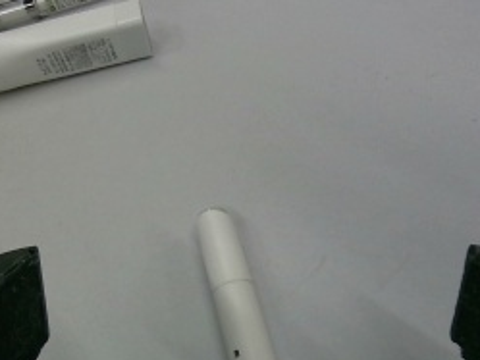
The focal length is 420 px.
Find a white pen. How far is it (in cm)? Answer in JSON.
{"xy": [245, 347], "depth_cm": 11.1}
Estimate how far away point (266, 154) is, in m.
0.16
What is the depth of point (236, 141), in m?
0.16
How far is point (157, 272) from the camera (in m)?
0.14
